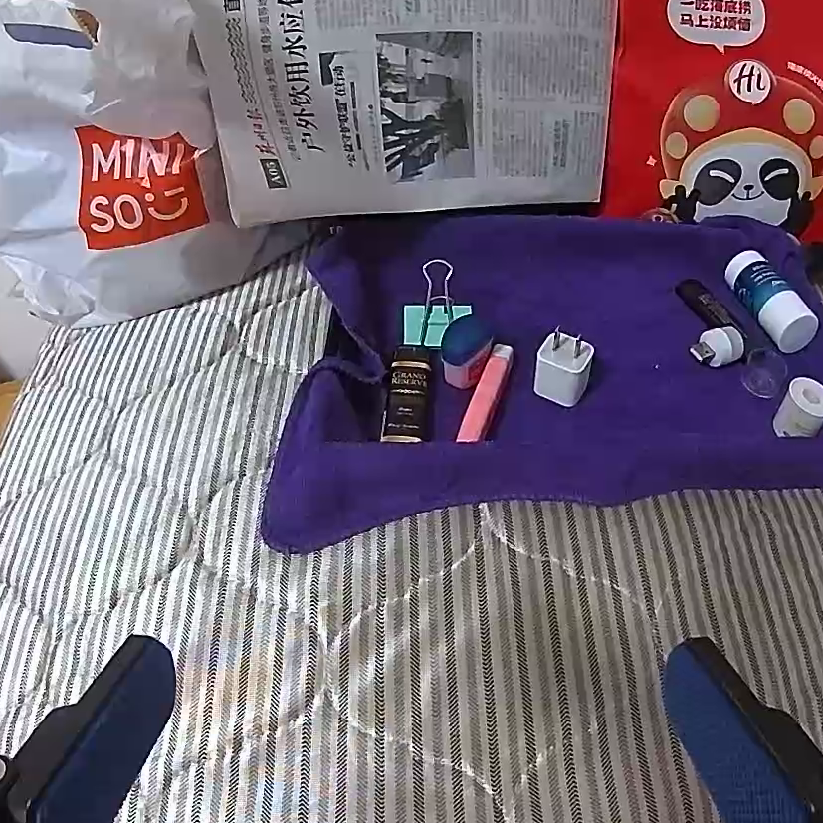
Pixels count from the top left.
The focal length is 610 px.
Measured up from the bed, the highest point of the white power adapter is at 3.7 centimetres.
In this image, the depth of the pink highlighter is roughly 32.4 centimetres.
